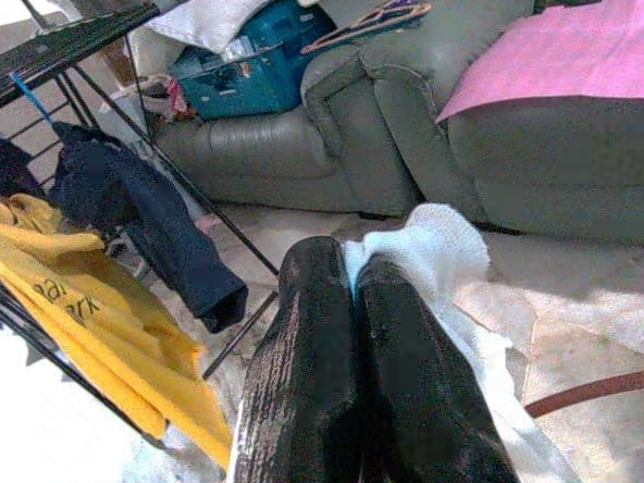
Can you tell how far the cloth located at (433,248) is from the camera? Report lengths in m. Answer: 0.108 m
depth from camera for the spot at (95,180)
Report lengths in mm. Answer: 580 mm
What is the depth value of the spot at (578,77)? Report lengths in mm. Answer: 740 mm
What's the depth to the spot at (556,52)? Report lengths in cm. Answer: 83.3 cm
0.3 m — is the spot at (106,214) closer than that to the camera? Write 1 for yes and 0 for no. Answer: 0
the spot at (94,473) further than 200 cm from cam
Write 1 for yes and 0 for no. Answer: 0
